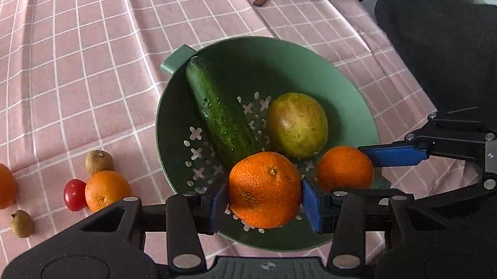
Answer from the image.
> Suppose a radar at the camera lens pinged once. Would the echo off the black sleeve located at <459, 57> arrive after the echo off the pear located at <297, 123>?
yes
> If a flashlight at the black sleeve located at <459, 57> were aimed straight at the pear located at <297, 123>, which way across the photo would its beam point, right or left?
left
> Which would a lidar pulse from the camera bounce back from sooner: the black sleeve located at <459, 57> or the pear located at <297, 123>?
the pear
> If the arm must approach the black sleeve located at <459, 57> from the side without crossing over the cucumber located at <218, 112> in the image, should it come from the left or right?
right
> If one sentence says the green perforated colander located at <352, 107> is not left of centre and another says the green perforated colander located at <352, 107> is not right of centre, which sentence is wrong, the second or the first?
the second
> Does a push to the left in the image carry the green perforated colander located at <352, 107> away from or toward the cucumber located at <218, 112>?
toward
